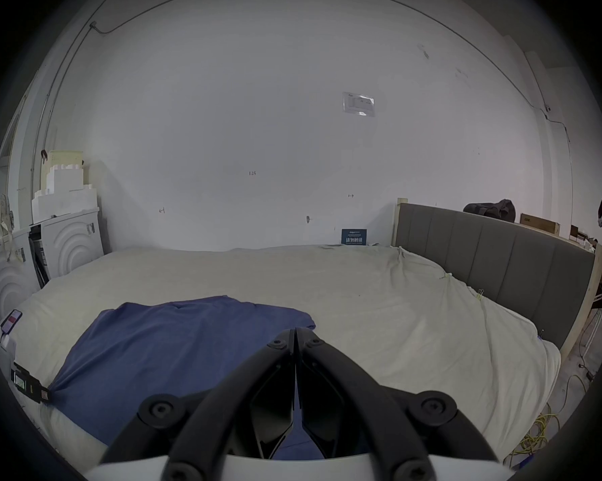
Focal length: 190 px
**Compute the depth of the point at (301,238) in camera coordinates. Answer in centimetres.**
Roughly 121.1 centimetres

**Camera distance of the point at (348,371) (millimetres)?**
Roughly 62 millimetres

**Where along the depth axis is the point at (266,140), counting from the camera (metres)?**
Roughly 1.047 metres

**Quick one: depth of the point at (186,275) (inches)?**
Roughly 28.2 inches

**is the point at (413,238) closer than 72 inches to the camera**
Yes

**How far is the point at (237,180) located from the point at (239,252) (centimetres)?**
Roughly 43.7 centimetres

